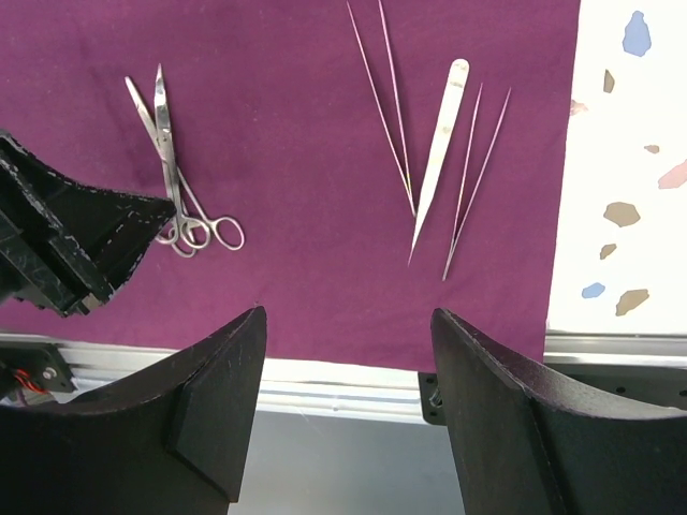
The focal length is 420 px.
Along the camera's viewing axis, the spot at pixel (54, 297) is 20.6 centimeters out.
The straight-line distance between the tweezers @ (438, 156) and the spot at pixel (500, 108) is 4.4 centimeters.
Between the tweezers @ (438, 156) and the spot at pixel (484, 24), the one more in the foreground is the spot at pixel (484, 24).
